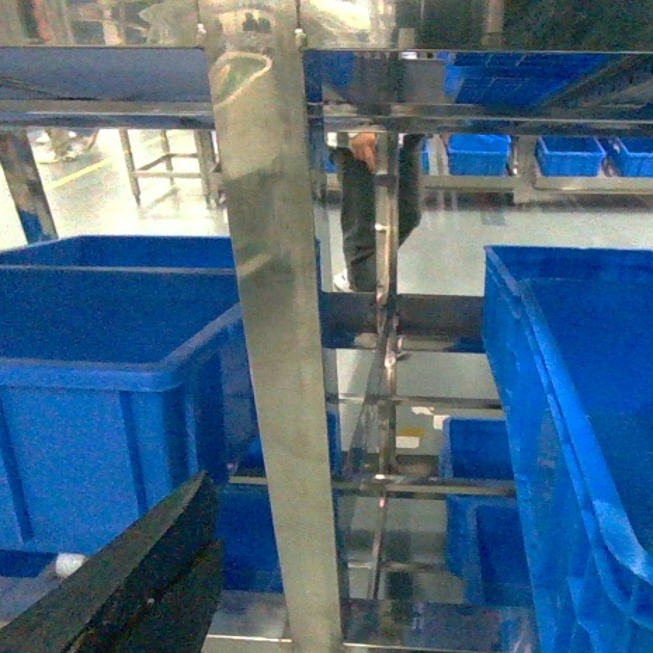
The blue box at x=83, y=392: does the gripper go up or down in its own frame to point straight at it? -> It's down.
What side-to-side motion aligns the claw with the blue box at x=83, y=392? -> Something like 0.236 metres to the left.
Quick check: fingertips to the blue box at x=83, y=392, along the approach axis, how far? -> Around 0.259 metres forward.
